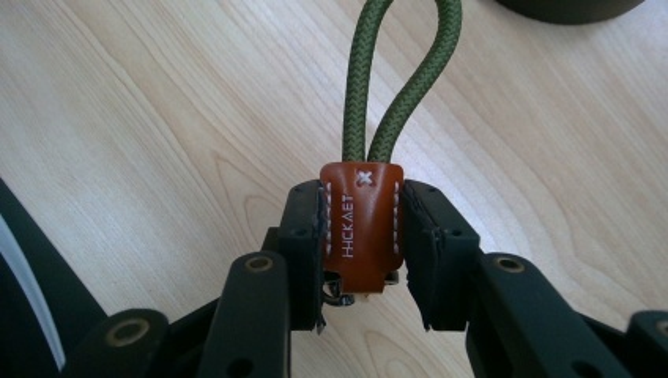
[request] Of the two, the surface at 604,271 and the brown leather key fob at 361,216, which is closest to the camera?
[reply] The brown leather key fob at 361,216
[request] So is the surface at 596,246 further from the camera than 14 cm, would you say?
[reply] Yep
